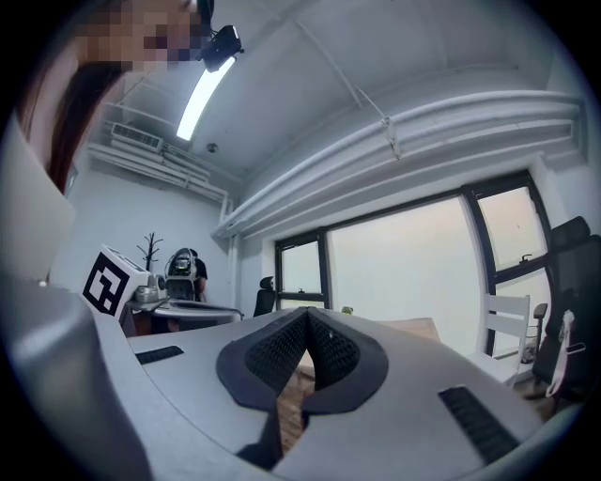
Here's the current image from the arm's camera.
<question>Looking at this photo, what's the depth of the point at (367, 181) in feet? Use a full sentence.</question>
<answer>Looking through the camera, the point at (367, 181) is about 4.2 ft away.</answer>
<question>Tell me how far into the scene the point at (262, 320) sits, measured from the camera. (Unit: feet) Use a full sentence.</question>
<answer>In this image, the depth of the point at (262, 320) is roughly 0.3 ft.</answer>
<question>14 ft: is the point at (254, 158) farther than that from the camera?</question>
<answer>No</answer>
<question>Between the point at (413, 273) and the point at (268, 238), which is nearer the lens? Use a full sentence.</question>
<answer>Of the point at (268, 238) and the point at (413, 273), nearest the camera position is the point at (413, 273).</answer>
<question>How far back is the point at (245, 193) relative to the point at (229, 284), as seen by the camera in feet? Use a full sentence.</question>
<answer>Subtracting the depth of the point at (229, 284) from that of the point at (245, 193) gives 1.6 ft.</answer>
<question>How far are the point at (254, 158) and the point at (262, 320) from each other in feet? Use a full sentence.</question>
<answer>From the point at (254, 158) to the point at (262, 320) it is 9.7 ft.</answer>
